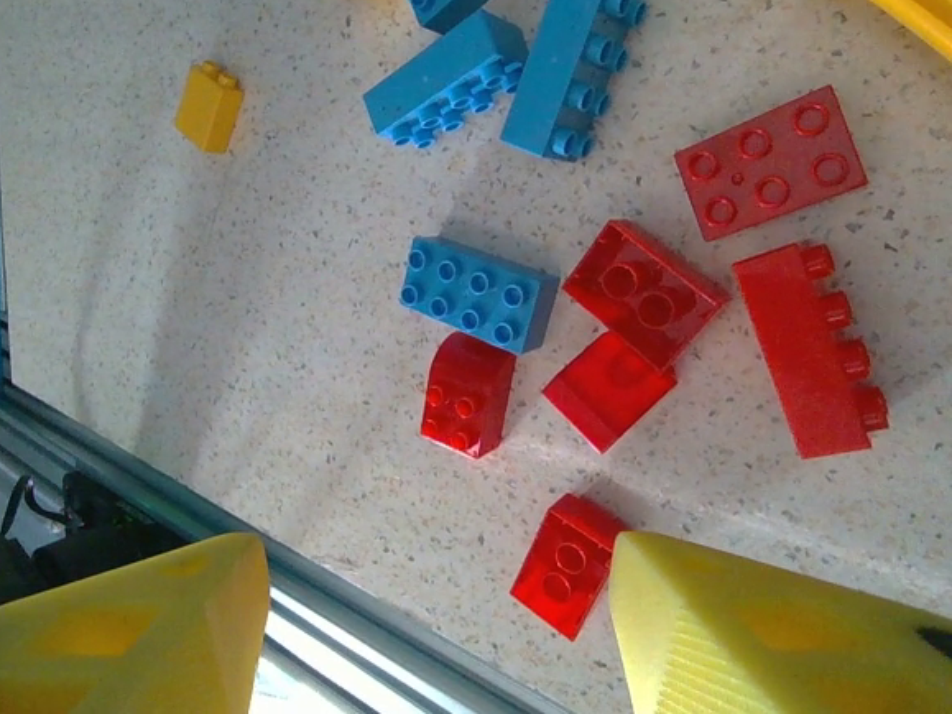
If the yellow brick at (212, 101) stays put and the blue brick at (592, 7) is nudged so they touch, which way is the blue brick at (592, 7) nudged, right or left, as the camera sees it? left
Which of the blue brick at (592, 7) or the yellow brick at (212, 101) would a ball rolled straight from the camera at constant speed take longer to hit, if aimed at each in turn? the yellow brick
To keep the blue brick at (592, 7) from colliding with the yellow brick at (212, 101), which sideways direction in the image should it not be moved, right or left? left
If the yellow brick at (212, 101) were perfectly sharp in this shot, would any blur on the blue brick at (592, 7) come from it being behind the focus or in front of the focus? in front of the focus
